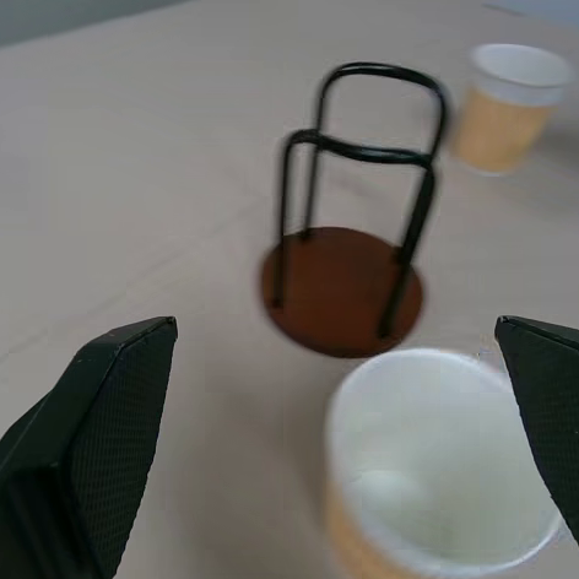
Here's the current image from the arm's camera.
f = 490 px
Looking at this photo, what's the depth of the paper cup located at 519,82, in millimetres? 340 millimetres
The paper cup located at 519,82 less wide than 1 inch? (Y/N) N
